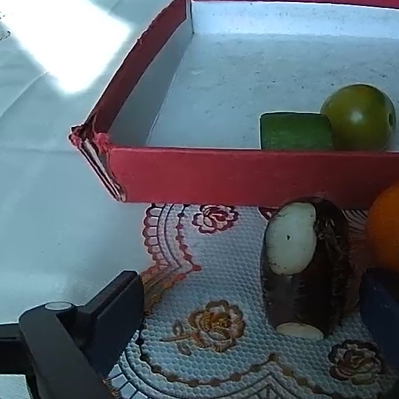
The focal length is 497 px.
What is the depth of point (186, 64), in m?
0.305
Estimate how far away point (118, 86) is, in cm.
22.4
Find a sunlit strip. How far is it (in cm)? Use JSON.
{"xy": [7, 1], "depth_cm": 45.4}
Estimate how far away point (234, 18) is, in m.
0.337
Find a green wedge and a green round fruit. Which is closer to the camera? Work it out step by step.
Green wedge: at (297, 133), depth ≈ 18.7 cm
Green round fruit: at (356, 116), depth ≈ 20.9 cm
Compare the depths: 18.7 < 20.9
Closer: green wedge
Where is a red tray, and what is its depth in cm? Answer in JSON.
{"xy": [390, 179], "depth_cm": 17.6}
